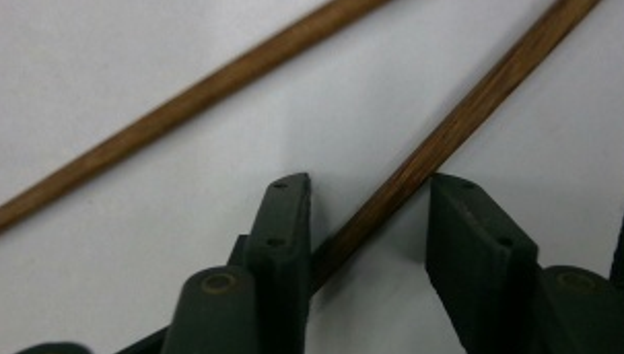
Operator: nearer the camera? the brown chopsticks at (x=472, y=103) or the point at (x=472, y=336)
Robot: The point at (x=472, y=336).
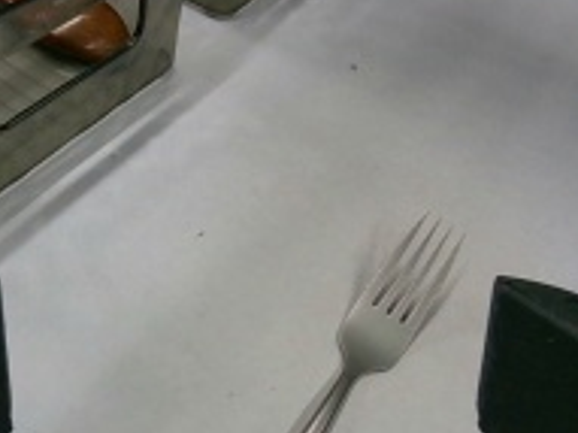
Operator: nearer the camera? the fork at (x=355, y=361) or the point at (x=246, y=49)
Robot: The fork at (x=355, y=361).
